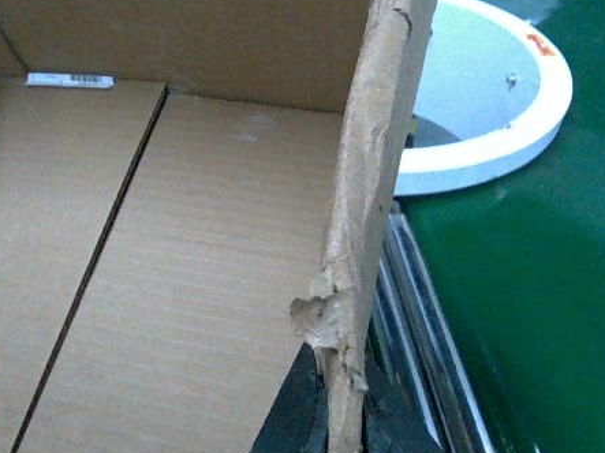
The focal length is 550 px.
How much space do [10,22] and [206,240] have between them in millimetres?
192

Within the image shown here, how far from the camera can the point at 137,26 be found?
0.319 metres

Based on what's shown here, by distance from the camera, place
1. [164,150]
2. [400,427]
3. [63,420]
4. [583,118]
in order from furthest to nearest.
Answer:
[583,118], [164,150], [63,420], [400,427]

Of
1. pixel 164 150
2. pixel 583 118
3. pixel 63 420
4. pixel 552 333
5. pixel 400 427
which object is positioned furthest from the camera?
pixel 583 118

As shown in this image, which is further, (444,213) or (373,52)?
(444,213)

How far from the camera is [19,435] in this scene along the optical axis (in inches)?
10.07

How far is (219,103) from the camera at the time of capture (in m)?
0.353

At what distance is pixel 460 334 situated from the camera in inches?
18.24

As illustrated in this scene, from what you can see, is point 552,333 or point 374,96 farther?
point 552,333

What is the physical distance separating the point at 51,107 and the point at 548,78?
586mm

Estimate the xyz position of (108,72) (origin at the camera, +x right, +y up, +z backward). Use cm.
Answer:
(-13.0, 10.3, -36.1)

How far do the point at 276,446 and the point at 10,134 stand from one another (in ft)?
1.137

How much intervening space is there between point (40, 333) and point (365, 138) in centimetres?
25.4

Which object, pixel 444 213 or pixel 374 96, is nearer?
pixel 374 96

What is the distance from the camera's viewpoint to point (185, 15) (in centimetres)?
30.4

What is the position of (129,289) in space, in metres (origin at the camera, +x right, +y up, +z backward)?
(-0.094, -0.034, -0.292)

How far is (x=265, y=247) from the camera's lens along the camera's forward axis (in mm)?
300

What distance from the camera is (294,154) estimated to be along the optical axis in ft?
1.081

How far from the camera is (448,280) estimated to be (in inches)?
19.88

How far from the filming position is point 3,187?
32.8cm

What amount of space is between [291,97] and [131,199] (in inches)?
4.56

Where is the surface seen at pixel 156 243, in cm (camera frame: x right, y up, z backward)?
(-8.2, -1.0, -30.5)

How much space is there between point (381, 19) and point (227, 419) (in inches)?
8.32
